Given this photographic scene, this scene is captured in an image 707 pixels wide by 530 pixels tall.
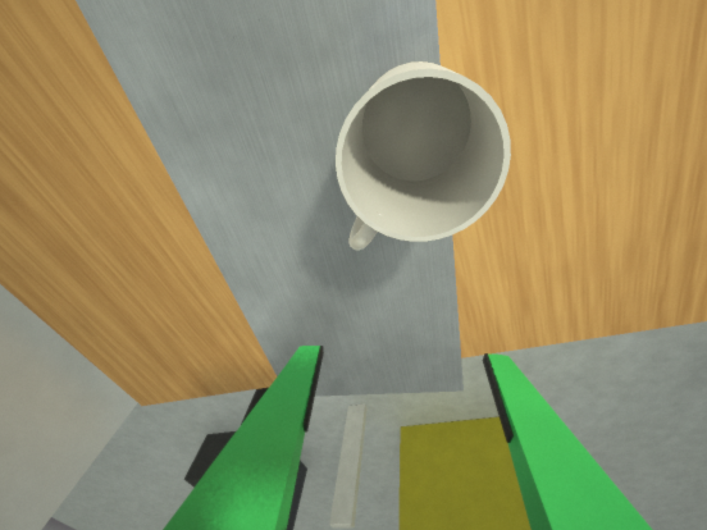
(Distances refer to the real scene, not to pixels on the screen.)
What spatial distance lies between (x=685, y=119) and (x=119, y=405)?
72.2 cm

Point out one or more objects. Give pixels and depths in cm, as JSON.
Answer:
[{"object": "mug", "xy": [422, 155], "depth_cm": 23.4}]

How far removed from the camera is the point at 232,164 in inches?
10.37

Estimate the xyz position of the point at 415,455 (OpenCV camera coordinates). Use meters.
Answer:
(0.317, 0.970, 1.659)

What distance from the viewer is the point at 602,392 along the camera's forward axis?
144.9 cm

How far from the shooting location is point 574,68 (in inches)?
7.62

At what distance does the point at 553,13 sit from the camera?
7.09 inches

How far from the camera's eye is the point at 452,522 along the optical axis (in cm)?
138.1

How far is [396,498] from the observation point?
2.340m

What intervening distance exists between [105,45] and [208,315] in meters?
0.255

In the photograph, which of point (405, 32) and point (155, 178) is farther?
point (155, 178)

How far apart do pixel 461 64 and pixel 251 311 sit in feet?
0.987

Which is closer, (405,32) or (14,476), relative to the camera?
(405,32)

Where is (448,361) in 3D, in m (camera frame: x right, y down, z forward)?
(0.108, 0.109, 0.362)

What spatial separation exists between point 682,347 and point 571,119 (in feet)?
5.332

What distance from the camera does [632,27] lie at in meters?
0.178

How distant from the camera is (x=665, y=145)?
0.690ft
